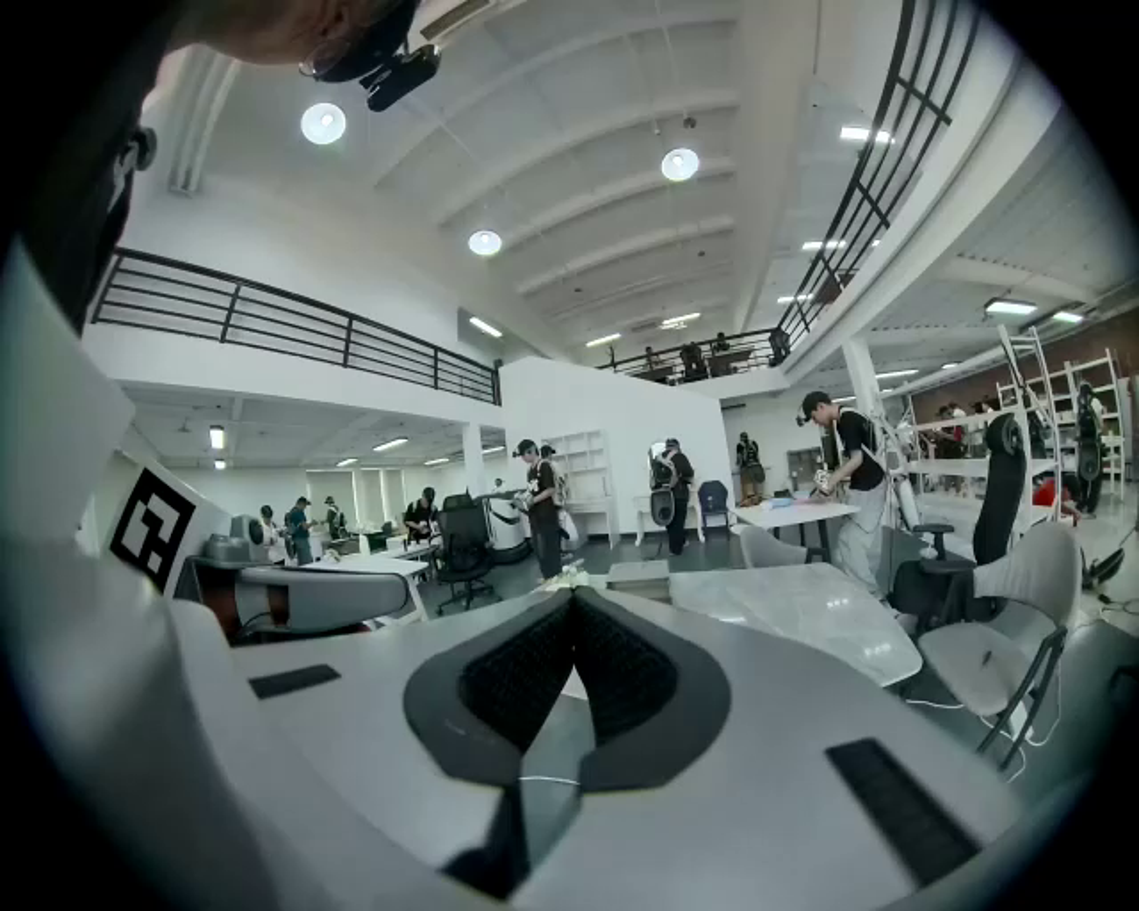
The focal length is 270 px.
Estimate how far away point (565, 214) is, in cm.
425.6
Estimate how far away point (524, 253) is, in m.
5.099
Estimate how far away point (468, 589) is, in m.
2.434
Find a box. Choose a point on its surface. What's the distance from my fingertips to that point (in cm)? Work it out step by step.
Where the fingertips would meet: pixel (557, 581), depth ≈ 10.7 cm
Box: pixel (636, 575), depth ≈ 97.0 cm
Ahead = object depth − fingertip depth = 97.0 − 10.7 = 86.3 cm
Right of the fingertips ≈ 24.6 cm
Down from the fingertips ≈ 41.0 cm
Distance = √(ahead² + right² + down²) = √(86.3² + 24.6² + 41.0²) = 98.7 cm
